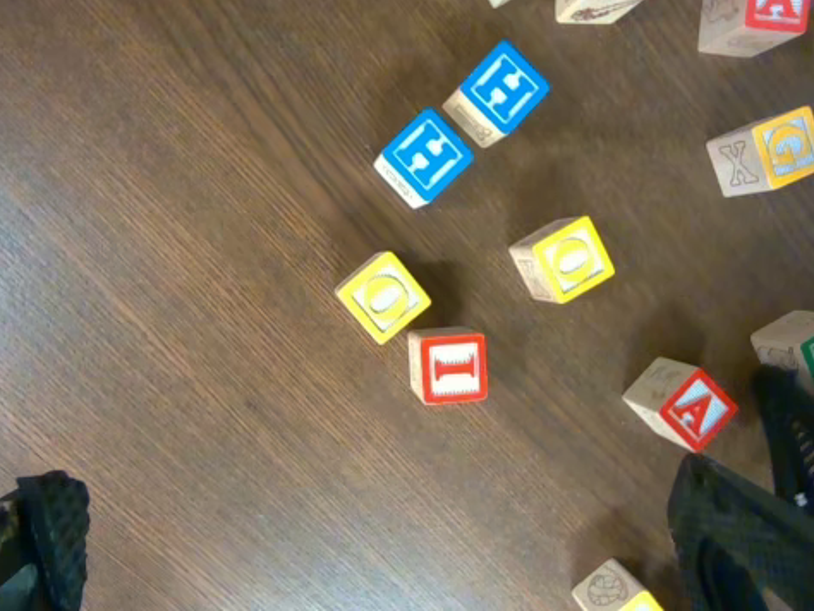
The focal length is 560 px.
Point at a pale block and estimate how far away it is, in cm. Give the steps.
Location: (447, 350)
Opposite edges: (448, 328), (448, 404)
Span in pixels = 404 - 328 = 76 px
True span ~ 3.4 cm
Distance from the camera = focal length * true span / span in pixels = 560 * 3.4 / 76 = 25.1 cm
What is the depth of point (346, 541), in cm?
28.2
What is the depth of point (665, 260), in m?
0.287
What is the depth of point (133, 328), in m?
0.265
